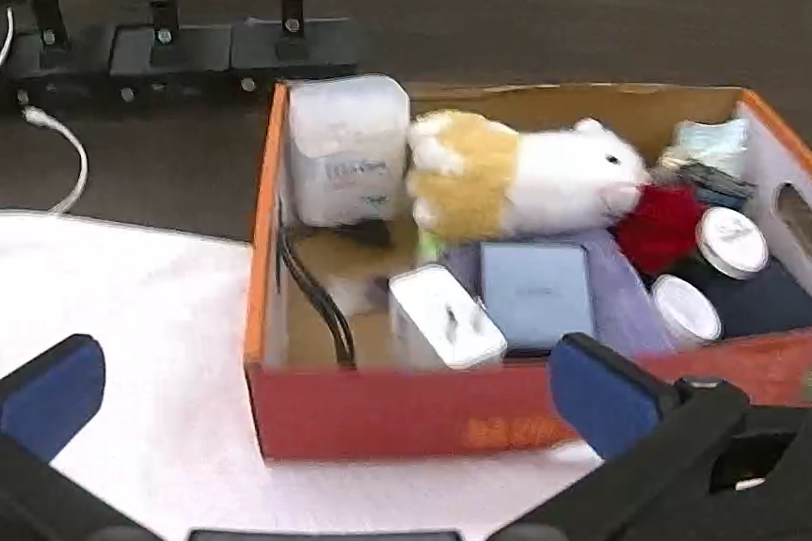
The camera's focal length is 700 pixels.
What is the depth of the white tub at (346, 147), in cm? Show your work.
True size ≈ 8.5 cm
Edge pixels: (348, 78), (348, 226)
Size in pixels = 226 − 78 = 148 px
Depth = focal length × true size ÷ size in pixels = 700 × 8.5 ÷ 148 = 40.2 cm
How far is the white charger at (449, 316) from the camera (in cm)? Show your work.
True size ≈ 4.0 cm
Edge pixels: (392, 326), (485, 310)
Size in pixels = √((485 − 392)² + (326 − 310)²) = 94 px
Depth = focal length × true size ÷ size in pixels = 700 × 4.0 ÷ 94 = 29.8 cm
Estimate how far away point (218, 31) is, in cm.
55.8
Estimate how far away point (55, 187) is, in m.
0.47
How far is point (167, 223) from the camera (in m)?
0.44
